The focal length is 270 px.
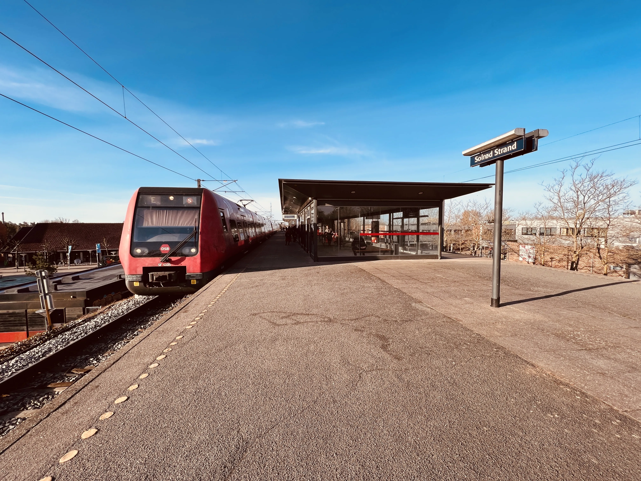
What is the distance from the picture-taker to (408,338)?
3814 millimetres

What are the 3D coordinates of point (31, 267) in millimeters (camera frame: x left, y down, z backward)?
(29652, 2777, -27641)

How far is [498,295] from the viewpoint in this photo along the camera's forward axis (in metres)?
5.19

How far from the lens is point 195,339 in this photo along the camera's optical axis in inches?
153

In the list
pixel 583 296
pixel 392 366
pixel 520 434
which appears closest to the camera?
pixel 520 434

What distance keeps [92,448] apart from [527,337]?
4.90m

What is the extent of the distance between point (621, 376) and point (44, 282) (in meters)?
10.0

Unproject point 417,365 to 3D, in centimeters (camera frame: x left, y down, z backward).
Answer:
(-110, 142, -306)

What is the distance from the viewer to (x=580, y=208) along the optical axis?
1307 centimetres

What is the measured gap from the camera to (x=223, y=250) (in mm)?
9078

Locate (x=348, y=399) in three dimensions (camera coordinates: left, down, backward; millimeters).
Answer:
(-253, 1447, -2459)

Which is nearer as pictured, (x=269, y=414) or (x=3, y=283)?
(x=269, y=414)

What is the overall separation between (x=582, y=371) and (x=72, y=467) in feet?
14.9

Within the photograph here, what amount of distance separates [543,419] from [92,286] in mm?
10982

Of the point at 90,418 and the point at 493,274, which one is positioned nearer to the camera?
the point at 90,418

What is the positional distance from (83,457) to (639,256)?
55.2ft

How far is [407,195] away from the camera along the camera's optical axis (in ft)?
43.0

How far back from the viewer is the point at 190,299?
616 centimetres

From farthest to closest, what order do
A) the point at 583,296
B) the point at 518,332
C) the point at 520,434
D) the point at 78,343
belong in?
1. the point at 583,296
2. the point at 78,343
3. the point at 518,332
4. the point at 520,434

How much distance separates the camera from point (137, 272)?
22.9 ft

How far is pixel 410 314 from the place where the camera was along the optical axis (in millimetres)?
4887

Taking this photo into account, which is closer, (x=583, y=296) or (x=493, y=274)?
(x=493, y=274)

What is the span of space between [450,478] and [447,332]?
8.49 ft
